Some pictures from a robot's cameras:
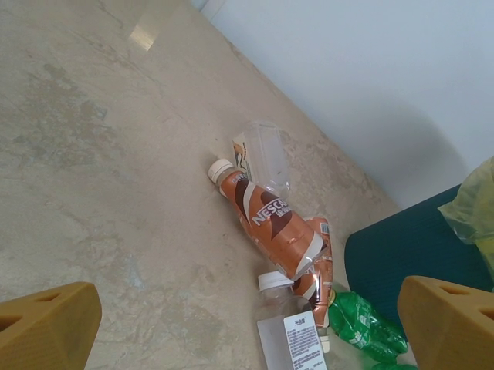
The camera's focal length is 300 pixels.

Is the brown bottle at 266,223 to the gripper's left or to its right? right
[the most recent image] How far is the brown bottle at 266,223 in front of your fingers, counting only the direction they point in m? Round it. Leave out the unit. 0.20
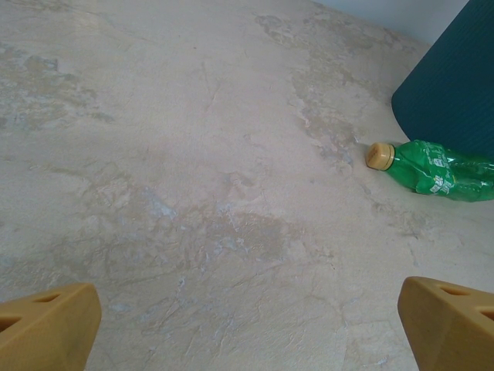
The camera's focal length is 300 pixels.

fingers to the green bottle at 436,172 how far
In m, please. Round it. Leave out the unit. 0.33
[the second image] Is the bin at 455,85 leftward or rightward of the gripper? right
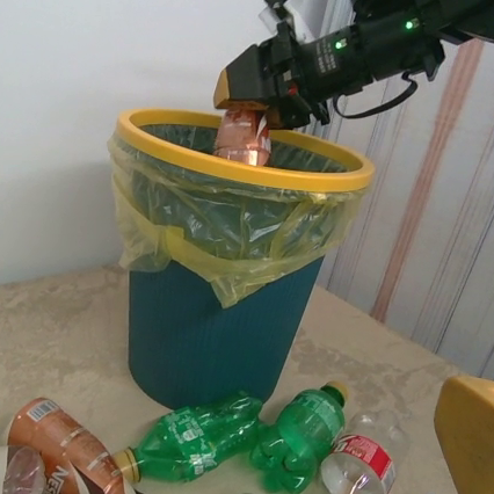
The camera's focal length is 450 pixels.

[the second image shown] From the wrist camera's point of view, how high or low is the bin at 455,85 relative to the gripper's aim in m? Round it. 0.02 up
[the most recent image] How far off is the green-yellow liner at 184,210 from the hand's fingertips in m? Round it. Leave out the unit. 0.31
